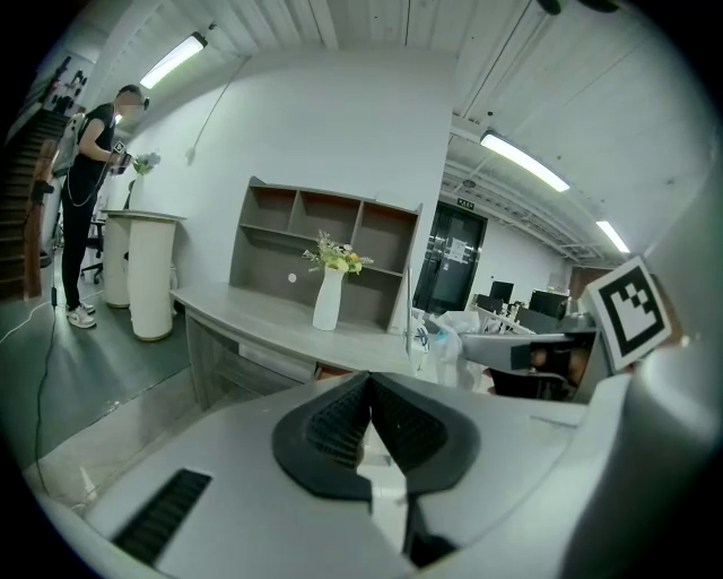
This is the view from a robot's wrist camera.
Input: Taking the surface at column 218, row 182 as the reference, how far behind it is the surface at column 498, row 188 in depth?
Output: about 1193 millimetres
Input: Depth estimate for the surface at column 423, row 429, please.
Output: about 60 millimetres
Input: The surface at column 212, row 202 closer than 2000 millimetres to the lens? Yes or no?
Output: yes
